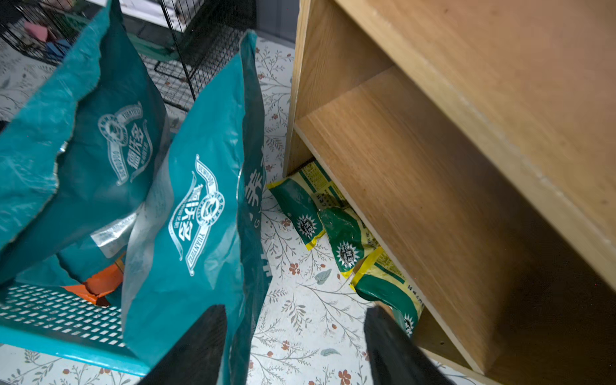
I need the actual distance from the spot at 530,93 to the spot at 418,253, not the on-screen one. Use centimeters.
approximately 16.2 cm

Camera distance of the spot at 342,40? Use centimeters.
approximately 20.6 cm

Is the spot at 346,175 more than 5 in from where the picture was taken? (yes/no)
yes

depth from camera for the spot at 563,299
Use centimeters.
approximately 22.8 cm

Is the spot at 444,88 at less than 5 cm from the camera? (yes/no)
no

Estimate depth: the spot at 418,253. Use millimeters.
approximately 239 mm

